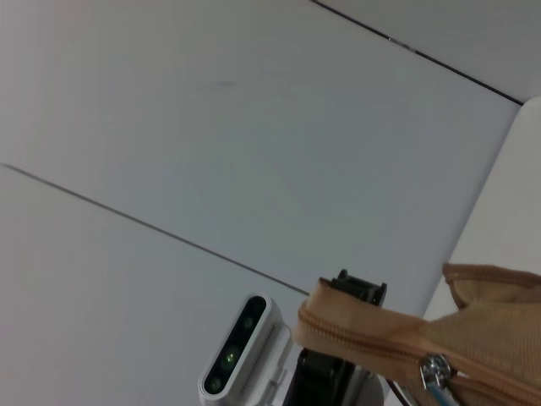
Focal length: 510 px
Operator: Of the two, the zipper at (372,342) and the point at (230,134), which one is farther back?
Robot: My answer is the point at (230,134).
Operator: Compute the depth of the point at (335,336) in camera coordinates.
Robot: It's 21.6 centimeters away.
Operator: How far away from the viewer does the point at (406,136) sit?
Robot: Roughly 79.1 centimeters from the viewpoint.
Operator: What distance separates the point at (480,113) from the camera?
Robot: Depth: 79.9 centimeters.
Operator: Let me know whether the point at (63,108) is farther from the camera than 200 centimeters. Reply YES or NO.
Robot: NO
